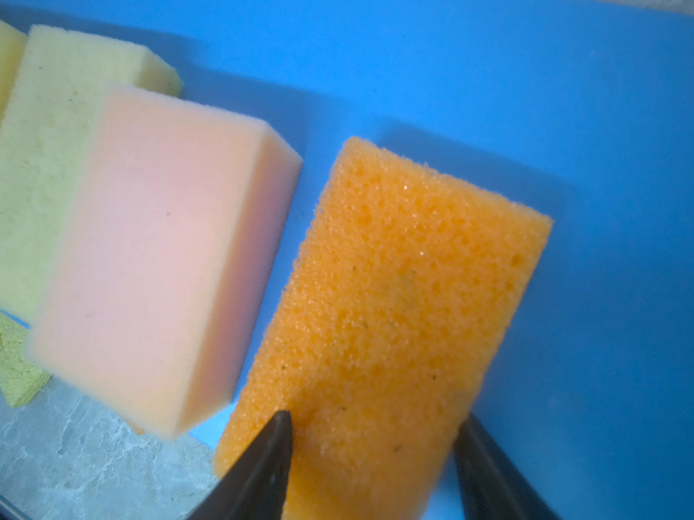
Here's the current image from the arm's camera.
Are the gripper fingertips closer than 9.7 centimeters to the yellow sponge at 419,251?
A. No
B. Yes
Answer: B
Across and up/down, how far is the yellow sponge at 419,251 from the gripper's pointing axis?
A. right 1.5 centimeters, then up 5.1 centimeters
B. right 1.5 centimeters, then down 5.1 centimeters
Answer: A
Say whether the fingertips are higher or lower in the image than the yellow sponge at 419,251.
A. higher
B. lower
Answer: B
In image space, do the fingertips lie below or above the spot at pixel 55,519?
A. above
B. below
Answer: A
